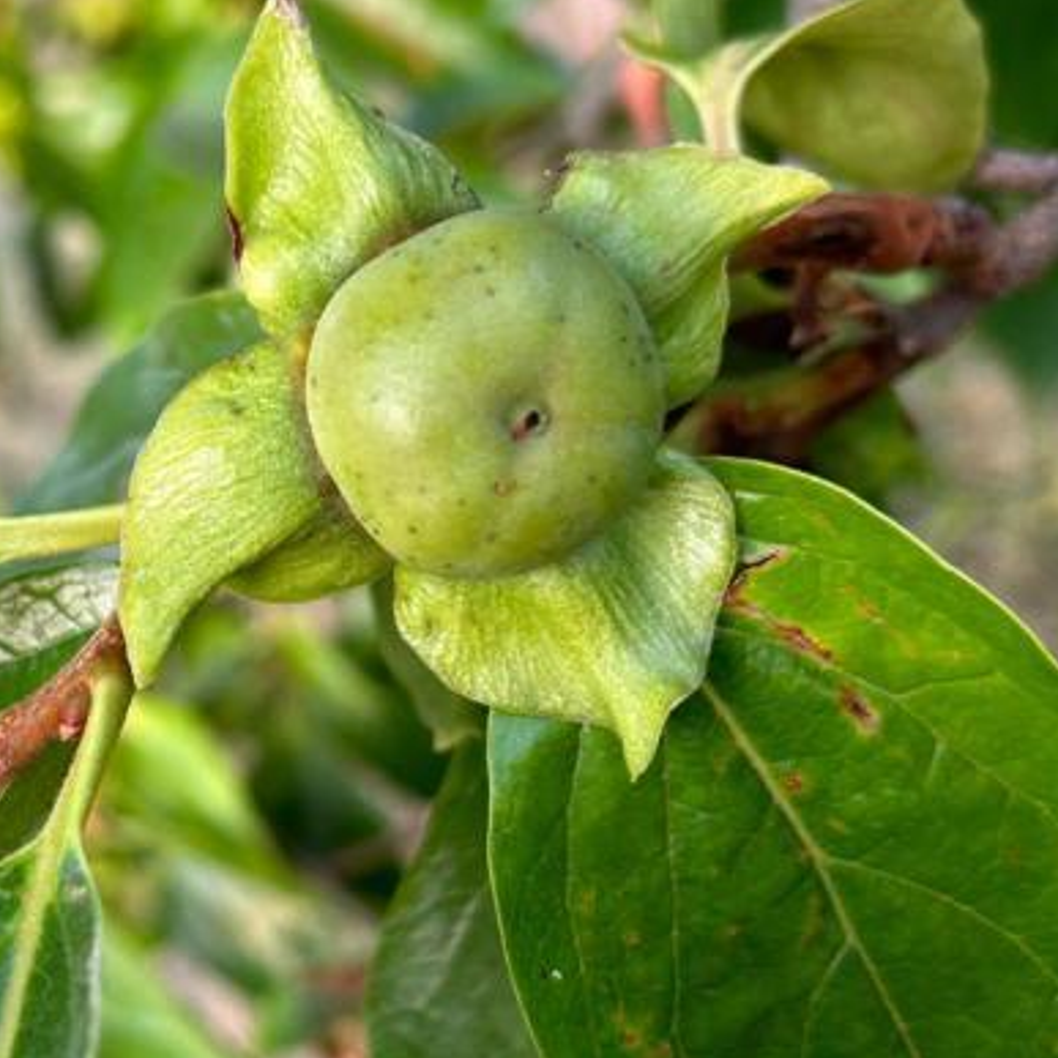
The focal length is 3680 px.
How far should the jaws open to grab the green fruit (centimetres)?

about 2.5 centimeters

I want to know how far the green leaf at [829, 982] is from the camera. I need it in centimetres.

about 26.2 centimeters

